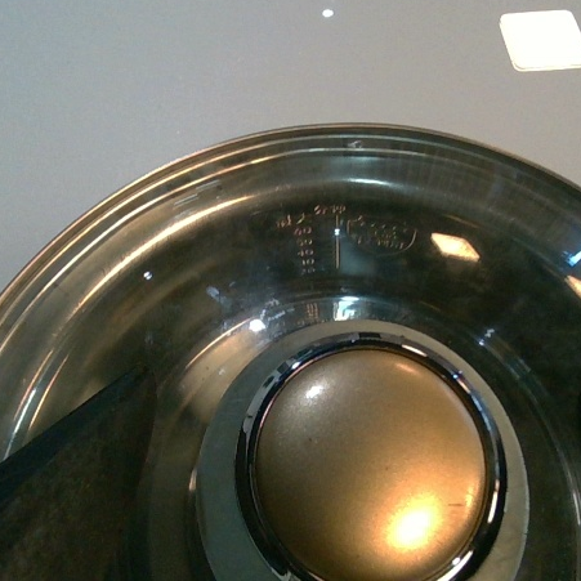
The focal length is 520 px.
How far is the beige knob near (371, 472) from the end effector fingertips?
1.9 cm
